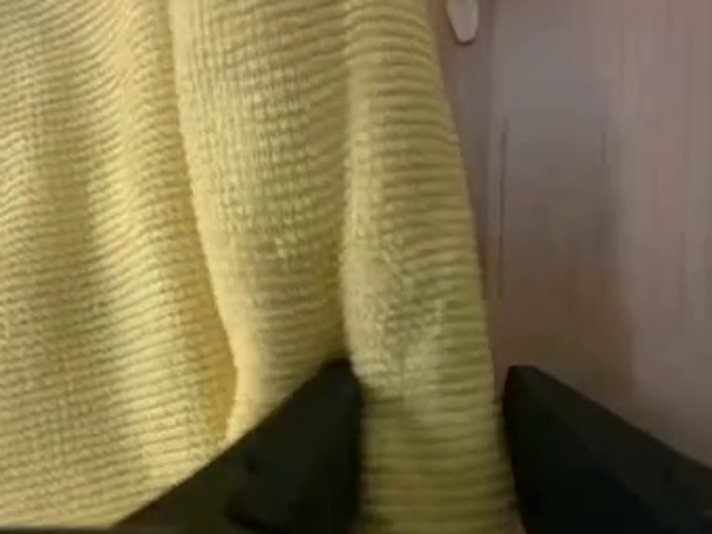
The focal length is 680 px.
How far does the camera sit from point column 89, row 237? 12.0 cm.
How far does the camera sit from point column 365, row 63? 9.3 cm.
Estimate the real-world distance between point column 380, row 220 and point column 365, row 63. 2.2 cm.
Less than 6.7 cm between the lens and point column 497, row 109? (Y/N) N.
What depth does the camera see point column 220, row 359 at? 10.9 cm.
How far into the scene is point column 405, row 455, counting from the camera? 9.1 cm.
